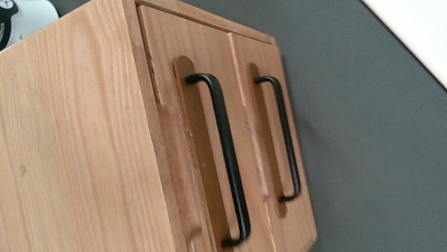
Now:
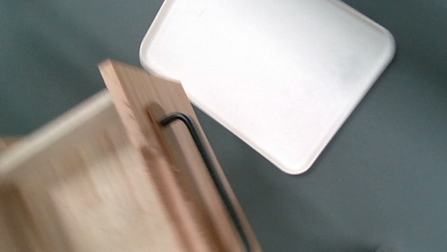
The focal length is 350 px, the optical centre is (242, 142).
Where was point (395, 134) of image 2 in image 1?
out of view
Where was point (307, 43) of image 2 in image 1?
out of view
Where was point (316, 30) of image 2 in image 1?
out of view
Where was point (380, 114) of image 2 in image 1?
out of view
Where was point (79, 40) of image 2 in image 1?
out of view
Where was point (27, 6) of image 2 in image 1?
out of view
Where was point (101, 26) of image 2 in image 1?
out of view
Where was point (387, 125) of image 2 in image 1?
out of view
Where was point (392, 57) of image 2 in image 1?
out of view
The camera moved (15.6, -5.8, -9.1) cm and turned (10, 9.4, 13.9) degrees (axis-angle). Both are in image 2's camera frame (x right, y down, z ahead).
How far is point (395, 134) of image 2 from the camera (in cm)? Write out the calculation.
Match in image 1: out of view, so can't triangulate
Depth by eye ≈ 53.3 cm
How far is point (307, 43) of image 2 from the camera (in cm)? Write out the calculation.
Match in image 1: out of view, so can't triangulate
Depth by eye ≈ 56.3 cm
